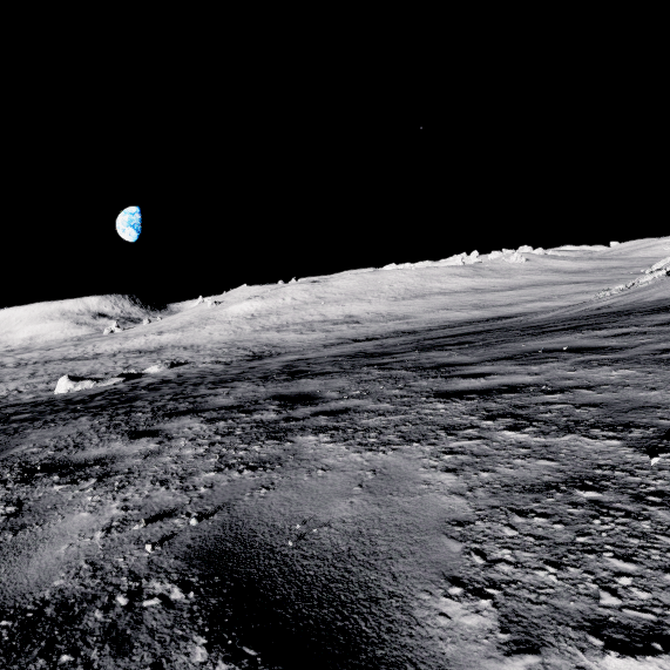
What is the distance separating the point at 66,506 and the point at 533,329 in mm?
10046

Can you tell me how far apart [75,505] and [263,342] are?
135 ft

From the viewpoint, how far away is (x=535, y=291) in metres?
52.5

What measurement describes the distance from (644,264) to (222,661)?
335 feet

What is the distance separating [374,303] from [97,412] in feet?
185

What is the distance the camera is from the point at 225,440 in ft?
11.7

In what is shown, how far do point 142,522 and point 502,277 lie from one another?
8151 cm

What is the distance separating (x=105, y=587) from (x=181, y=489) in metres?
0.95

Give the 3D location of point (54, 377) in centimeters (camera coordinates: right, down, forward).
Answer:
(-2823, 426, 3698)

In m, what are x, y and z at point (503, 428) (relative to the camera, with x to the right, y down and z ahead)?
(1.17, 0.65, 2.67)

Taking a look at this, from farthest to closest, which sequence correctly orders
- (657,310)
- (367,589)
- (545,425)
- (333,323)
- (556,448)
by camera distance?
(333,323) > (657,310) > (545,425) > (556,448) > (367,589)

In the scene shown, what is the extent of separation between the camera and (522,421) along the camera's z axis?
2.76 m

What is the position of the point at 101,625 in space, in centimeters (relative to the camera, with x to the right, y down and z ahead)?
(-80, 100, 130)

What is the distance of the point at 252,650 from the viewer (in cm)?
111

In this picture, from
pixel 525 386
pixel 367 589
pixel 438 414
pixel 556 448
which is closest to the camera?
pixel 367 589

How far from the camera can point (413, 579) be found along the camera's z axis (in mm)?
1306

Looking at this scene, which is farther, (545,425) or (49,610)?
(545,425)

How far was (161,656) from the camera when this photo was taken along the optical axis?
1.13 meters

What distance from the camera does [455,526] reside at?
1.58 m

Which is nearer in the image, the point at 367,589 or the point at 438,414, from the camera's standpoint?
the point at 367,589

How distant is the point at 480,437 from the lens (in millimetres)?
2579

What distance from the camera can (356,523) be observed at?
1714mm

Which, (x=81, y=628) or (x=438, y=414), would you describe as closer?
(x=81, y=628)
